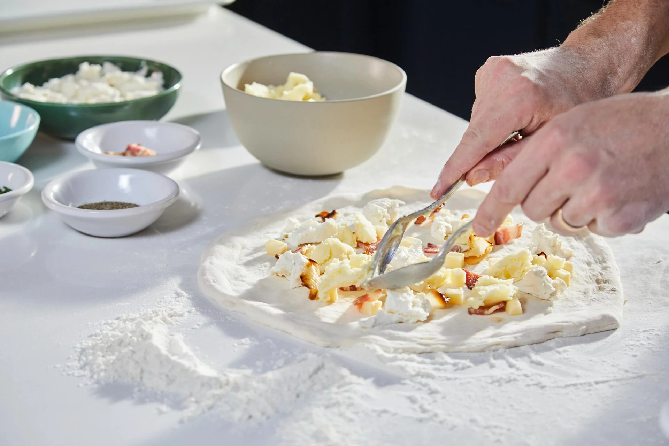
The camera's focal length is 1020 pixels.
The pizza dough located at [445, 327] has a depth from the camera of 27.6 in.
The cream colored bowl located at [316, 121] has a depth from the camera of 33.9 in.
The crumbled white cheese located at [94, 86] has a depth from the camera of 39.1 in.
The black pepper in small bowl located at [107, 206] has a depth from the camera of 32.2 in.
